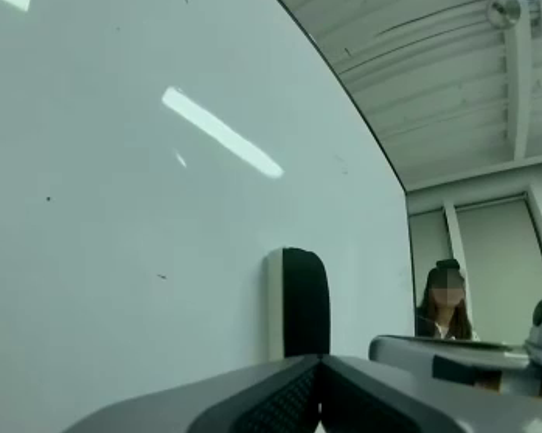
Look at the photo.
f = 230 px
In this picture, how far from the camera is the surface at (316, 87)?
35.9 centimetres, roughly.
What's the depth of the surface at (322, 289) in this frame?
It's roughly 21.3 centimetres from the lens.
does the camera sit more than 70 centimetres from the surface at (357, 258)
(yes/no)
no
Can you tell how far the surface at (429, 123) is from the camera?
Looks like 145.4 centimetres.
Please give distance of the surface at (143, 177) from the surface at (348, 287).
Approximately 26.3 centimetres.
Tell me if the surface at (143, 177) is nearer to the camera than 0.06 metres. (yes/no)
no
